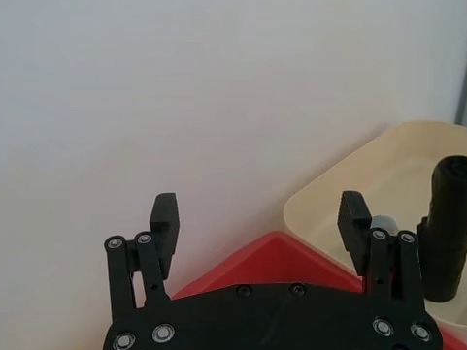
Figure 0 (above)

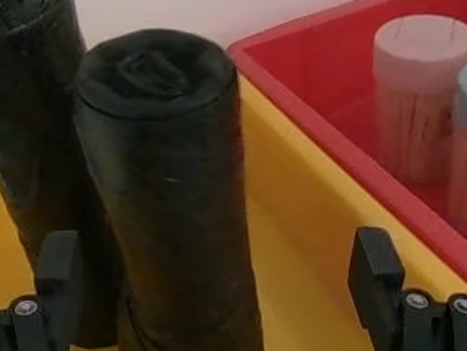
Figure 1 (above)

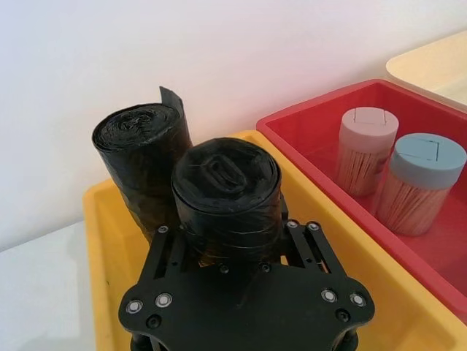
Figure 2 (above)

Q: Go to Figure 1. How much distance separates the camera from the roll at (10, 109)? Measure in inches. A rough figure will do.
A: 9 in.
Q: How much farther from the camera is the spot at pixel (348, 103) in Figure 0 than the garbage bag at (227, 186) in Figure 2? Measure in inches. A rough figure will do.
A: 17 in.
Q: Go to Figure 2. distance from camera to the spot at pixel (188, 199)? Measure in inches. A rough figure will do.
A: 5 in.
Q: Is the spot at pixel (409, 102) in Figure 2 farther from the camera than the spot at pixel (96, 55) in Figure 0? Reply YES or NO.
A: YES.
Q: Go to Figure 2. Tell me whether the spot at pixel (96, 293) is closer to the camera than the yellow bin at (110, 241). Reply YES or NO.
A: YES.
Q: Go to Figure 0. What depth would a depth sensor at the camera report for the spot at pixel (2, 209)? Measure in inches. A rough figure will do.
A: 10 in.
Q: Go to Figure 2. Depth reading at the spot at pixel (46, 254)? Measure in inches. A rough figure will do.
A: 12 in.
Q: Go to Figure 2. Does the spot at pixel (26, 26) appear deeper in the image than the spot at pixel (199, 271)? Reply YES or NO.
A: YES.
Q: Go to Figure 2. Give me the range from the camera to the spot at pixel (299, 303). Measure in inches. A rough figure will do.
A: 4 in.
